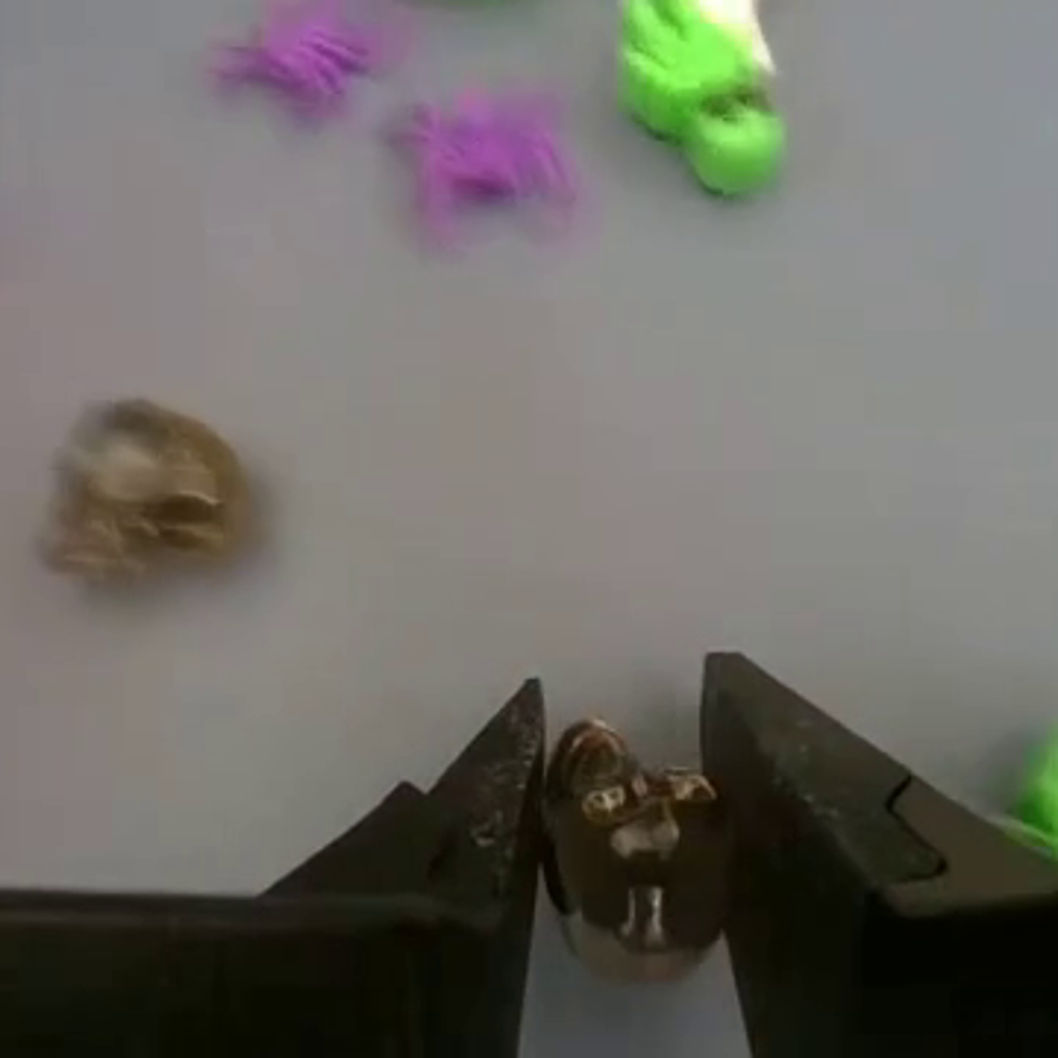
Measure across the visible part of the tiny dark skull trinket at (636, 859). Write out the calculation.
Physical span ≈ 2.1 cm
Endpoints: (636, 759), (636, 980)
Span in pixels = 980 - 759 = 221 px
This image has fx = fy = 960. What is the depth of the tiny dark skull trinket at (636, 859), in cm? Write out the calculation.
Depth = focal length · physical span / span in pixels = 960 · 2.1 / 221 = 9.1 cm
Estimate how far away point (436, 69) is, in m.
0.156
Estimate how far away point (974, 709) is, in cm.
11.4
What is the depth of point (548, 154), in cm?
14.7
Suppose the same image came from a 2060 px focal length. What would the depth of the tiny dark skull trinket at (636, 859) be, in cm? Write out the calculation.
Depth = focal length · physical span / span in pixels = 2060 · 2.1 / 221 = 19.6 cm
